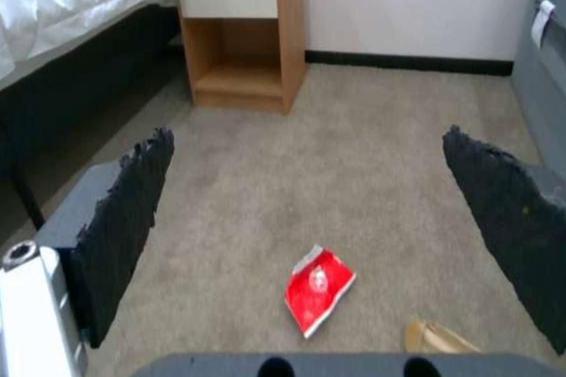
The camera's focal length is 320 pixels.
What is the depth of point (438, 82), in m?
1.280
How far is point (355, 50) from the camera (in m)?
1.435
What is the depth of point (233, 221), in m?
0.863
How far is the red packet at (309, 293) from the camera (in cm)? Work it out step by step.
Real size ~ 14.3 cm
Edges: (291, 313), (340, 259)
Apparent size = sqrt((340 - 291)**2 + (313 - 259)**2) = 73 px
Distance = focal length * real size / apparent size = 320 * 14.3 / 73 = 62.7 cm
